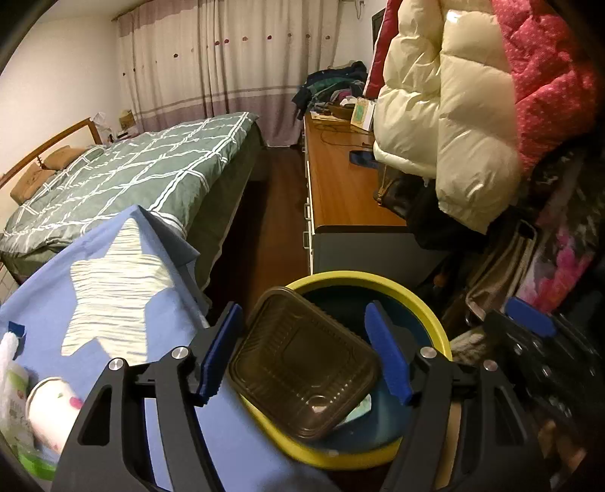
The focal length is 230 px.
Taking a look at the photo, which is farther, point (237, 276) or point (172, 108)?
point (172, 108)

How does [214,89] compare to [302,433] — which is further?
[214,89]

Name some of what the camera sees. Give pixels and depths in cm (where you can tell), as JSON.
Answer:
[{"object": "green chequered cover", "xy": [143, 170], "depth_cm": 94.8}, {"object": "cream puffer jacket", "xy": [446, 125], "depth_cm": 20.9}, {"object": "white striped star", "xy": [113, 280], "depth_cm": 22.0}, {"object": "white paper cup", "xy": [51, 410]}]

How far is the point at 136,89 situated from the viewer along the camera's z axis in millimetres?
1927

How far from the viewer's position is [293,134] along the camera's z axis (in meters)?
2.57

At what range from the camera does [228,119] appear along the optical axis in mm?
1598

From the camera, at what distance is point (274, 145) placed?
104.58 inches

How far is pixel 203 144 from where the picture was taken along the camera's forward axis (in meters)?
1.15

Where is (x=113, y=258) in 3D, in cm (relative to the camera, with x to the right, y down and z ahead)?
(-25.4, 1.2, 24.2)

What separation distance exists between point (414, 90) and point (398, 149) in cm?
9.6

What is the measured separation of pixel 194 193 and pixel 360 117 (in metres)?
1.18

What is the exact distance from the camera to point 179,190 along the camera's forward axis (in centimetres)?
72.3

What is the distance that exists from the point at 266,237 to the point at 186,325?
1322mm

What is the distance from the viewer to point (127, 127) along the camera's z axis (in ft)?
7.34

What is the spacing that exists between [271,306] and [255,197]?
6.010ft

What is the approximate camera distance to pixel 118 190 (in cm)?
81.6

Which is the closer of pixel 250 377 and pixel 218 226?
pixel 250 377

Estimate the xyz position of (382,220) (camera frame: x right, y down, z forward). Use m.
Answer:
(0.217, -0.076, 0.589)
